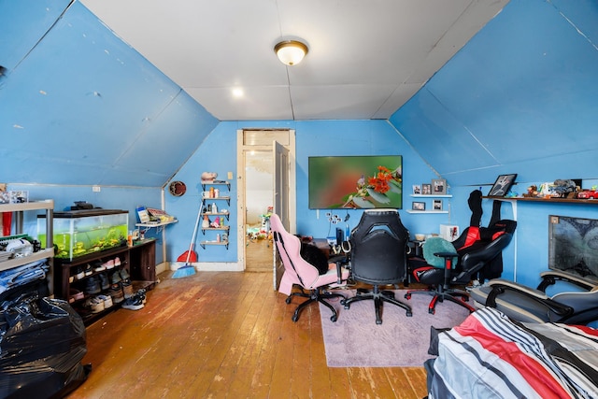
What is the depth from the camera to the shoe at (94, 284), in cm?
246.9
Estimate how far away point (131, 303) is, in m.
2.707
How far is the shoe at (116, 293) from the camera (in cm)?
269.5
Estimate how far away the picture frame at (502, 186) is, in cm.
262.1
